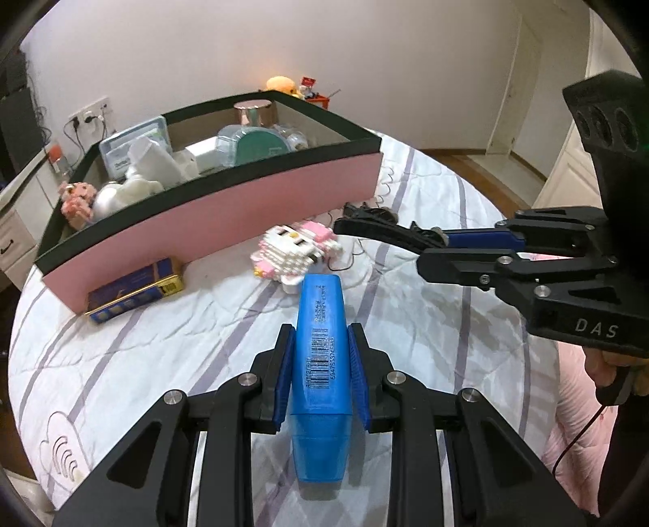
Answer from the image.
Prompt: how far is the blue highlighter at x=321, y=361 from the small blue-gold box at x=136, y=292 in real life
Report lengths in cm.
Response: About 12.6 centimeters

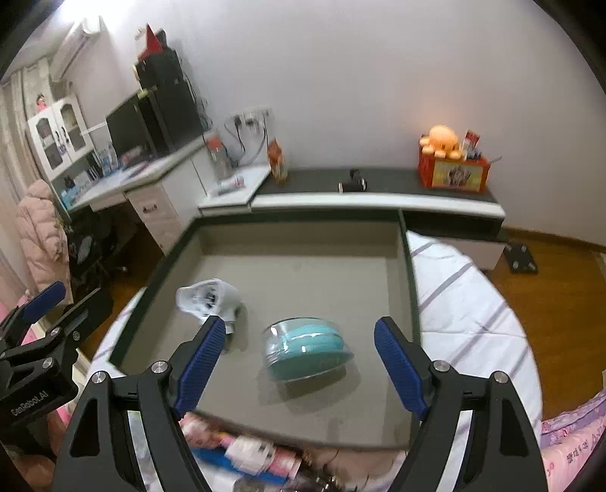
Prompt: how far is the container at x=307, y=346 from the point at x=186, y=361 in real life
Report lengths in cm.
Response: About 9.9 centimeters

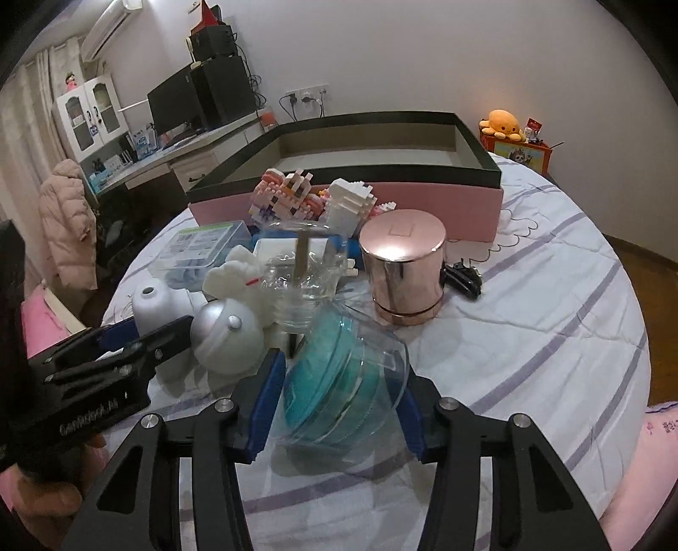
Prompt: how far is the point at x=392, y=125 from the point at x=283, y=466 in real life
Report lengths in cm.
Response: About 40.7 centimeters

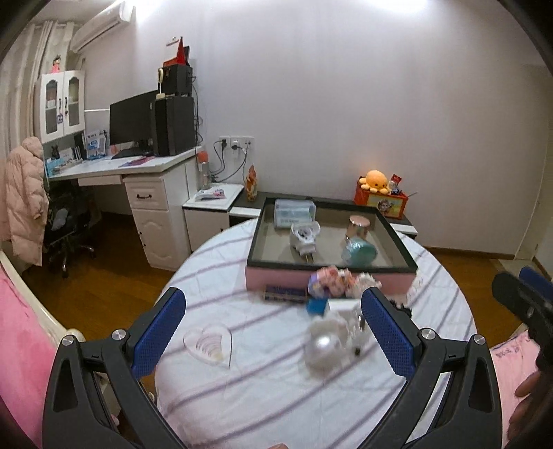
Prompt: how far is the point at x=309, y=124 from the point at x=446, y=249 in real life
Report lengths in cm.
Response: About 172.9 centimeters

